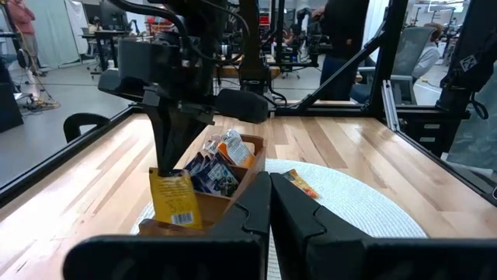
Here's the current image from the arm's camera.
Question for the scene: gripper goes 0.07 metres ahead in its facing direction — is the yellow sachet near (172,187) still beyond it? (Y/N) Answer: Y
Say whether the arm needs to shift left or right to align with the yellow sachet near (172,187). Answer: left
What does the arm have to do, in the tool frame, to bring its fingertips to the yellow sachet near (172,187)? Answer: left by 0.096 metres / down by 0.084 metres / forward by 0.144 metres
